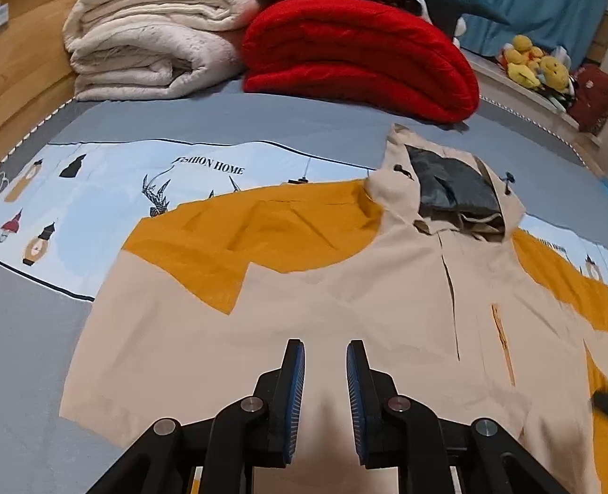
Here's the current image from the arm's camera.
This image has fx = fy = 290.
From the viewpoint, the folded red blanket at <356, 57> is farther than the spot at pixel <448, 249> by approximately 20 centimeters.
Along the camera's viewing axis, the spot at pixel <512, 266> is 33 centimeters out.
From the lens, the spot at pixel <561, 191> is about 55 centimeters away.
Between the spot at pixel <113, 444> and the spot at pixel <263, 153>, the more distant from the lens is the spot at pixel <263, 153>.
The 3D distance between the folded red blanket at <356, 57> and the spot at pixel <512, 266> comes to 52 centimeters.
